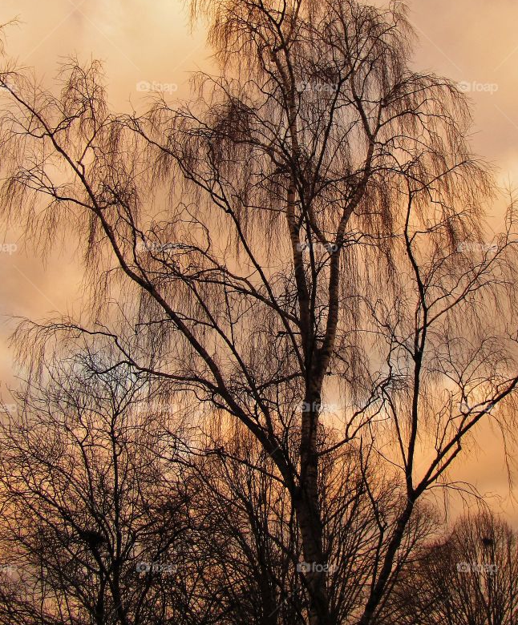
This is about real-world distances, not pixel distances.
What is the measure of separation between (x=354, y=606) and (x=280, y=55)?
22.9ft

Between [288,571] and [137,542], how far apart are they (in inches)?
91.0

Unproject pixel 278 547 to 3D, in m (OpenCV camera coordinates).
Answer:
(0.22, 2.64, 9.39)

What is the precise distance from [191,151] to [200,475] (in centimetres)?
362

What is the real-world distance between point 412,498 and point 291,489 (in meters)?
1.17

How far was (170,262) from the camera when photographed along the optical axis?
8.85 meters

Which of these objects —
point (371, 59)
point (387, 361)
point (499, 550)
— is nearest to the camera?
point (387, 361)

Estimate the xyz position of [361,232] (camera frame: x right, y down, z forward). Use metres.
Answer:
(1.11, -0.87, 9.07)

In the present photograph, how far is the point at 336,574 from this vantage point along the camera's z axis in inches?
365

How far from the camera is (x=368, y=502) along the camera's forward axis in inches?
459

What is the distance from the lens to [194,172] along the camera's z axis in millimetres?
9439

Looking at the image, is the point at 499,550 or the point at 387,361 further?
the point at 499,550

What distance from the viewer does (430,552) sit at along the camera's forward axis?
11660 millimetres

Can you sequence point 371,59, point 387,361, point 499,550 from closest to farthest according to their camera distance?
point 387,361 → point 371,59 → point 499,550

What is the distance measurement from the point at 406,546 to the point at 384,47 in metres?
6.29

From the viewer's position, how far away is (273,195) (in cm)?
960

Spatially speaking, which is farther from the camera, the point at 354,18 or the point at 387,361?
the point at 354,18

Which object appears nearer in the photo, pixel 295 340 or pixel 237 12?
pixel 295 340

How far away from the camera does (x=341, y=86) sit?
9.91 m

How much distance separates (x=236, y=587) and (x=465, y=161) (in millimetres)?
5398

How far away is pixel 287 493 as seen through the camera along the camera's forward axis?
10.0 metres

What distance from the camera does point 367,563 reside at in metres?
9.96

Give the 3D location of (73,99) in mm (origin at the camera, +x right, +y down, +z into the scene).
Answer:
(-2110, -2425, 9665)
